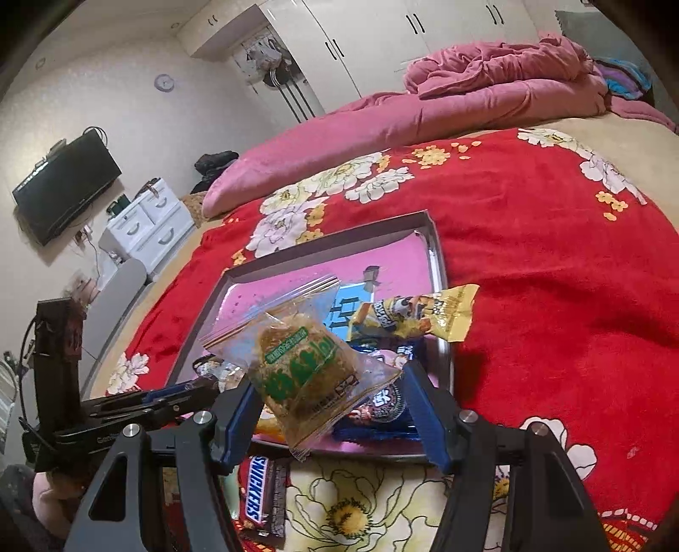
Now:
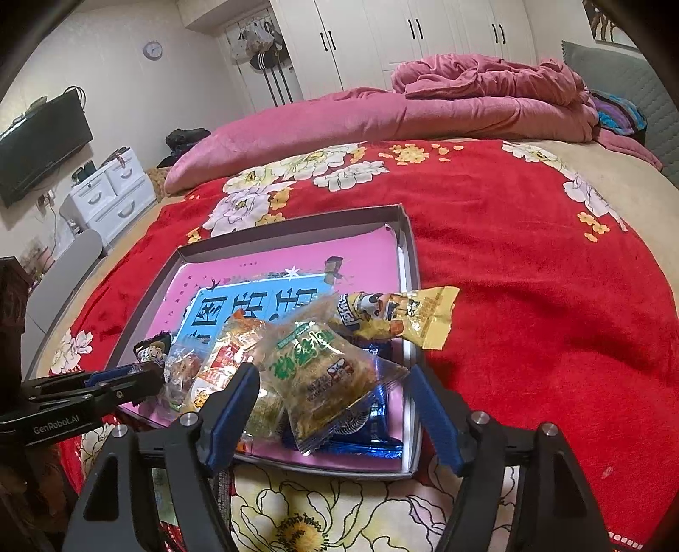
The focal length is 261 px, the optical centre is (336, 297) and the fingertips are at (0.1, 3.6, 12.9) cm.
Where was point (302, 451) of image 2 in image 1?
[348, 441]
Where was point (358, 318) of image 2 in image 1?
[394, 320]
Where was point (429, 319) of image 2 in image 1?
[453, 315]
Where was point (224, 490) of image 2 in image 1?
[280, 483]
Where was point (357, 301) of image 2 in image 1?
[392, 305]
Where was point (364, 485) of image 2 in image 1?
[405, 469]
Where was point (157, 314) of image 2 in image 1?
[212, 333]
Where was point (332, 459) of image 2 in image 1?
[375, 446]
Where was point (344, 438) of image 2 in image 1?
[385, 426]
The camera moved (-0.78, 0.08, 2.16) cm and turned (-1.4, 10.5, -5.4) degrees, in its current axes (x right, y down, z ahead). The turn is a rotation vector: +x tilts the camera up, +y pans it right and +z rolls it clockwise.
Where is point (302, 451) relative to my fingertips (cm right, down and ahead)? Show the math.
Same point in image 1: (348, 441)
Lens distortion: too large to triangulate
Estimated depth ≈ 11.3 cm
Right of the camera ≈ -1.7 cm
Down from the camera ≈ 7.6 cm
Offset = (right, down, depth) − fingertips = (-1.7, 7.6, 11.3) − (0.1, 3.6, 12.9) = (-1.8, 4.0, -1.6) cm
Between the fingers? no
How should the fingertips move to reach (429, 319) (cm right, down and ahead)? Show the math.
Same point in image 1: (453, 315)
Lens distortion: too large to triangulate
Estimated depth ≈ 12.6 cm
Right of the camera ≈ 4.7 cm
Down from the camera ≈ 1.1 cm
Offset = (right, down, depth) − fingertips = (4.7, 1.1, 12.6) − (0.1, 3.6, 12.9) = (4.6, -2.5, -0.3) cm
Between the fingers? no
